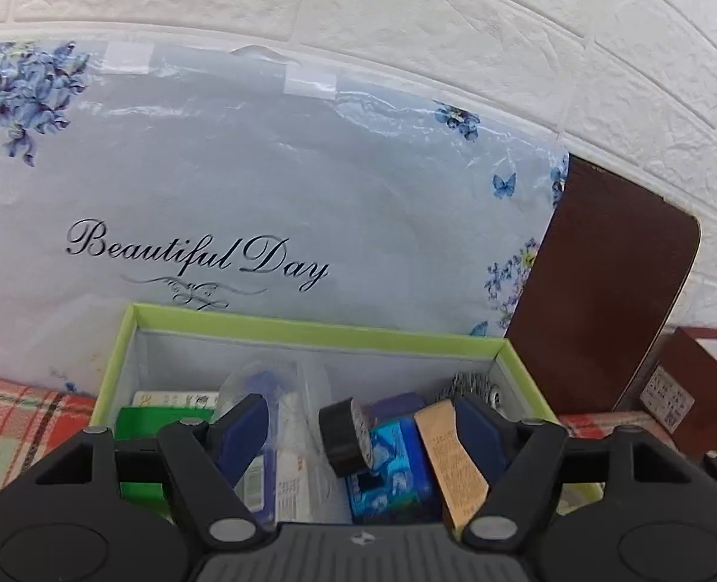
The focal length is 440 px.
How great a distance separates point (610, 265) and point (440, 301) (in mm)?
160

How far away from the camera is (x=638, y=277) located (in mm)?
348

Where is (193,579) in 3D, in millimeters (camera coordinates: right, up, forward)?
(-23, -39, 48)

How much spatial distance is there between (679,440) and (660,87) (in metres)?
0.376

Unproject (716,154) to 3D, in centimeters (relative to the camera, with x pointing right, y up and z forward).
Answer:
(36.4, 14.0, 32.5)

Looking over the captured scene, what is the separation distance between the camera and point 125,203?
0.770 feet

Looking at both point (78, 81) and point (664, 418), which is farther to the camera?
point (664, 418)

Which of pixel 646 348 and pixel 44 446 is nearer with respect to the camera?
pixel 44 446

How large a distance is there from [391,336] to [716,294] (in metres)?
0.455

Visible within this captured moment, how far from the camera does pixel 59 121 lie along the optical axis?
200mm

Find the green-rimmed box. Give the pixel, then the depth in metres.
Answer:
(309,327), 0.291 metres

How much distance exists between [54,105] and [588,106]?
0.362m

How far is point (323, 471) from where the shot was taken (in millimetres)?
222

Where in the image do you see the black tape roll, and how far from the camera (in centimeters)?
(347,437), 22.4 centimeters

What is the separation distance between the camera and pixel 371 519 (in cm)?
21.7

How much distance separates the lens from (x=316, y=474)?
220 millimetres

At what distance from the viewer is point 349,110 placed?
237mm

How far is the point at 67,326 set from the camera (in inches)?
10.53

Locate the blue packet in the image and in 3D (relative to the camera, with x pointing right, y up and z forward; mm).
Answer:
(394, 471), at (20, -100, 230)

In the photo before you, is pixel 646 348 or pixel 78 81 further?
pixel 646 348
